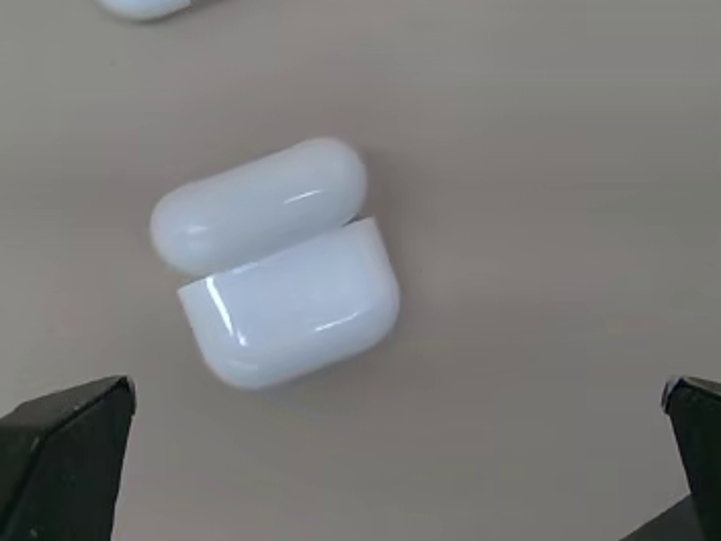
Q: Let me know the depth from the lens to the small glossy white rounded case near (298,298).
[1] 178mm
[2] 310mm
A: [1]
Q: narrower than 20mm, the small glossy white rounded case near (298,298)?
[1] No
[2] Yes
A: [1]
